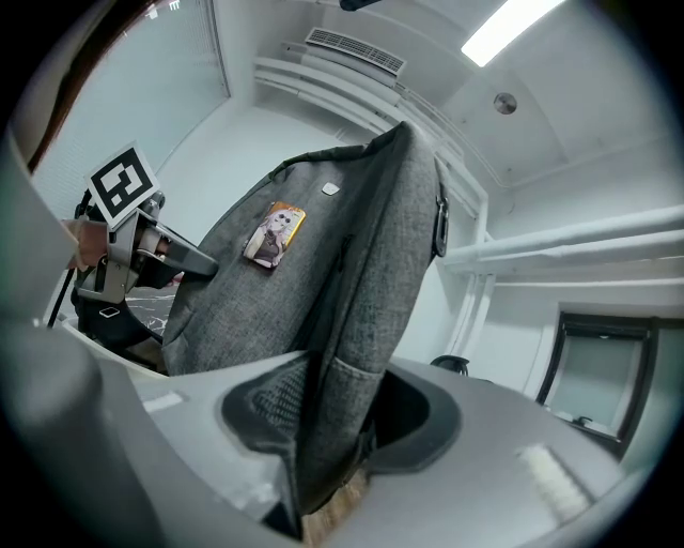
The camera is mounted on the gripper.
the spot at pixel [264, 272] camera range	13.8 centimetres
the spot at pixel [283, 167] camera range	22.3 centimetres
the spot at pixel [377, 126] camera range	123.1 centimetres
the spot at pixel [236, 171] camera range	116.8 centimetres
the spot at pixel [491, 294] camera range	118.9 centimetres
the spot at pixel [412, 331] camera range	153.1 centimetres
